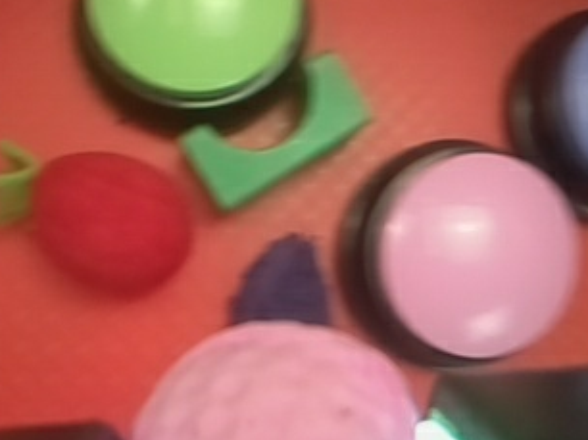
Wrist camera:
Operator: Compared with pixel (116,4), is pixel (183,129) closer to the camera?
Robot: no
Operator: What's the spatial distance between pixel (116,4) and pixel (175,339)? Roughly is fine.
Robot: approx. 12 centimetres
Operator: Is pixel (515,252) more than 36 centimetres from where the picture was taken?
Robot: no
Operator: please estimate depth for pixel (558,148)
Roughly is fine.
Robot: approx. 24 centimetres
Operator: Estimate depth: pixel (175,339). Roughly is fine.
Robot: approx. 23 centimetres
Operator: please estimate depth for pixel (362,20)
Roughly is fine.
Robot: approx. 25 centimetres
